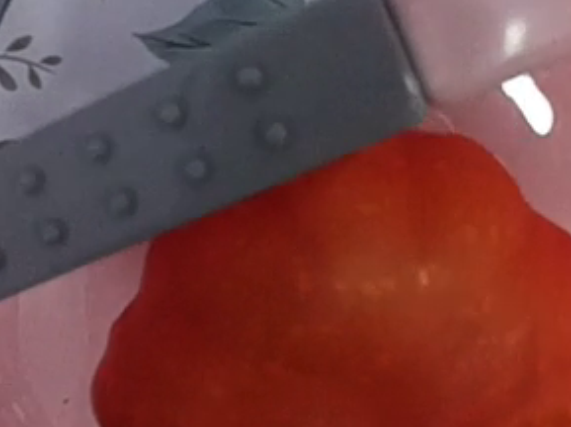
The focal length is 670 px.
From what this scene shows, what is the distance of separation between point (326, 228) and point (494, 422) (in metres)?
0.033

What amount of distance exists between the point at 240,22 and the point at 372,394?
78 mm

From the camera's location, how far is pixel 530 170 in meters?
0.128

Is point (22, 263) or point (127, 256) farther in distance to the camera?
point (127, 256)

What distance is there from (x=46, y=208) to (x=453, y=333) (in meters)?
0.051

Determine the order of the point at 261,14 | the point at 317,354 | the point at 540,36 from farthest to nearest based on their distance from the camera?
the point at 261,14
the point at 317,354
the point at 540,36

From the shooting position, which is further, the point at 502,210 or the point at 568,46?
the point at 502,210

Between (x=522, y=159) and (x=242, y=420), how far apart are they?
0.078 metres

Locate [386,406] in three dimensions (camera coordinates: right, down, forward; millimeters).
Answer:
(12, 24, 80)

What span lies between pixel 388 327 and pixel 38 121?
9.1 cm

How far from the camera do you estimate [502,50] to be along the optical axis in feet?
0.148

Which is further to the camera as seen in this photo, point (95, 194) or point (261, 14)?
point (261, 14)

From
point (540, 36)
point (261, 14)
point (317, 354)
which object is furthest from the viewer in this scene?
point (261, 14)

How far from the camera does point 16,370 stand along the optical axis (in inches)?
5.76

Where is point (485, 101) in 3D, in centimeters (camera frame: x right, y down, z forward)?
(3.9, -2.1, 12.5)

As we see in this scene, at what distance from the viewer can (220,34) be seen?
0.421 feet

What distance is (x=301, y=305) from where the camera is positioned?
0.079 metres

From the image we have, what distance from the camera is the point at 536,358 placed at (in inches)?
3.25

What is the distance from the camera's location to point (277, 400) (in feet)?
0.266

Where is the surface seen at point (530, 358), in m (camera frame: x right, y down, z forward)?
(0.031, 0.019, 0.082)

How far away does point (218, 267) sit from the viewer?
0.270 ft

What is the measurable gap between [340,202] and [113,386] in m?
0.040

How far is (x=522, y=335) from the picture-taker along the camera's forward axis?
8.2 cm
